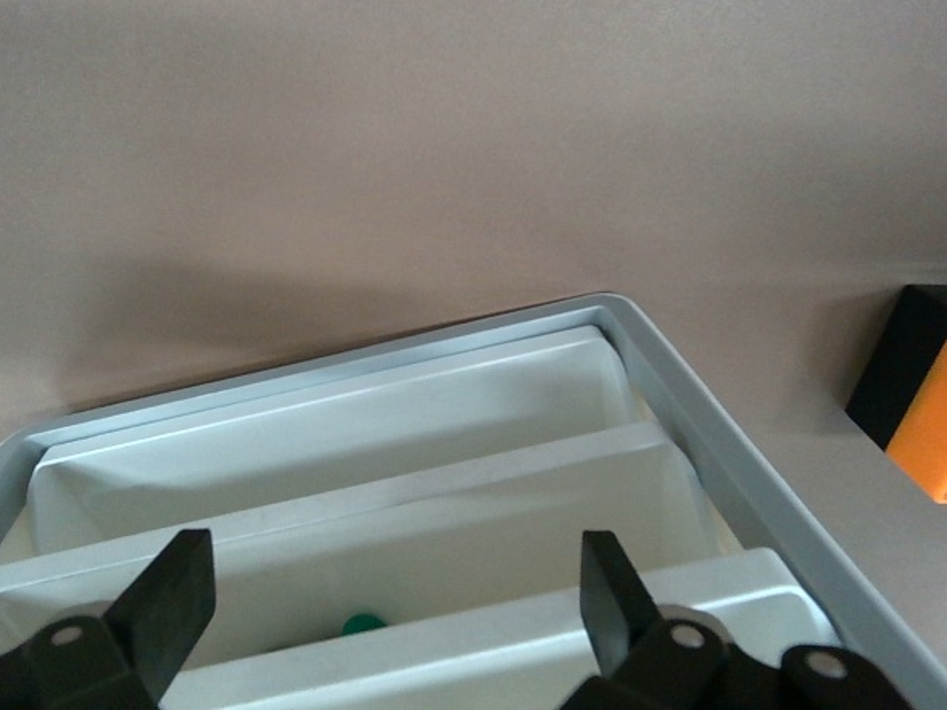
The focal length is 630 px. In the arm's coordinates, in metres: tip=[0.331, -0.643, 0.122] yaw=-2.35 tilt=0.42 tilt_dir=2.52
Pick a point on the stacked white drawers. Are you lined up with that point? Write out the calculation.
Stacked white drawers: pixel (351, 501)
Where the gripper would land: (391, 334)
Offset right in the picture ≈ -0.016 m
Offset up in the picture ≈ -0.020 m
Picture right, in the arm's axes = (cos(yaw), sin(yaw)) = (cos(-2.35), sin(-2.35)) = (-0.703, -0.711)
Picture up, in the arm's axes = (-sin(yaw), cos(yaw)) = (0.711, -0.703)
Move = offset right × picture right + offset up × picture up = -0.016 × (-0.703, -0.711) + (-0.020) × (0.711, -0.703) = (-0.003, 0.025) m
Goal = tip + move = (0.331, -0.643) + (-0.003, 0.025) = (0.328, -0.618) m
Length of the move = √((-0.003)² + 0.025²) = 0.025 m
Lined up (within 0.02 m)? 0.025 ≥ 0.02, so no
